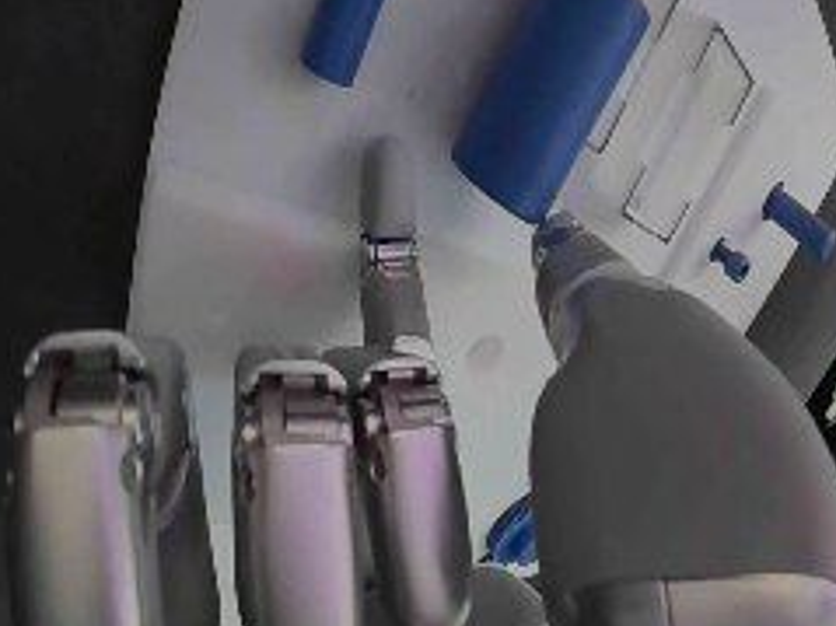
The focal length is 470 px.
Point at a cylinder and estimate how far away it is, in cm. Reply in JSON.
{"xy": [578, 29], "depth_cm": 11.4}
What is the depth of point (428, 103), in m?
0.13
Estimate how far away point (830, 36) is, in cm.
21.5
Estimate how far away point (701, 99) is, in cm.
15.8
